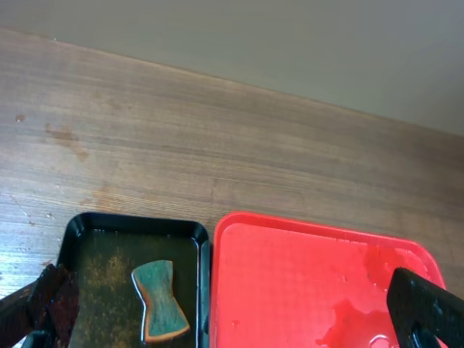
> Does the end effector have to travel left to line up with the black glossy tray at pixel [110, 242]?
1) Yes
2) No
1
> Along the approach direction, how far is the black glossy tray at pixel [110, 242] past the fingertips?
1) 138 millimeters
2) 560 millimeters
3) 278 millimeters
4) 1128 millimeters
3
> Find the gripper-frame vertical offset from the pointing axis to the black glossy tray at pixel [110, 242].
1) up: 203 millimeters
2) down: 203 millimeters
2
